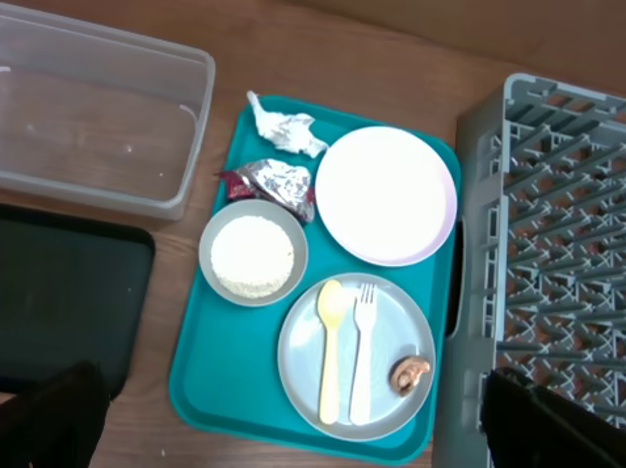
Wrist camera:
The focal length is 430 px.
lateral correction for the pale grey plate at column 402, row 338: Right
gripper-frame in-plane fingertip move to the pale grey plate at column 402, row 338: Right 12.7 cm / down 26.9 cm
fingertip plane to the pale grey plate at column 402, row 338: 33.5 cm
